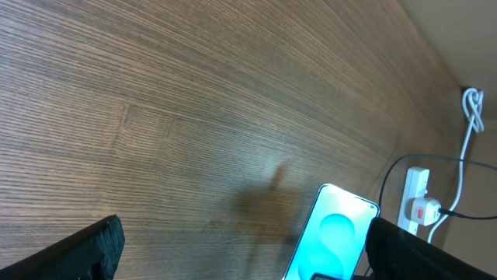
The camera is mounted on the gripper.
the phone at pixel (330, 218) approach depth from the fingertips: 0.144 m.
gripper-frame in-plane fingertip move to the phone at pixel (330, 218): Right: 0.092 m, then down: 0.130 m.
